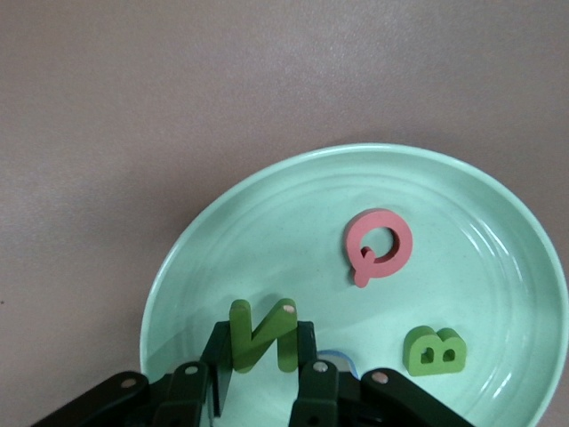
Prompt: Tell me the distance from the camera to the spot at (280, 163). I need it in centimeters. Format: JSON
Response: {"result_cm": 13.3}

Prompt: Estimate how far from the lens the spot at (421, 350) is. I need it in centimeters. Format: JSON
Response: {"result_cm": 17.5}

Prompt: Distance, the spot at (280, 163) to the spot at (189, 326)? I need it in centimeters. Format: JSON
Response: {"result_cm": 9.4}

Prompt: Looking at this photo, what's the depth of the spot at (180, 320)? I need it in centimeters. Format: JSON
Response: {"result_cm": 16.3}

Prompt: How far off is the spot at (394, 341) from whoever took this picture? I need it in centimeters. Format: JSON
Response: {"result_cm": 18.0}

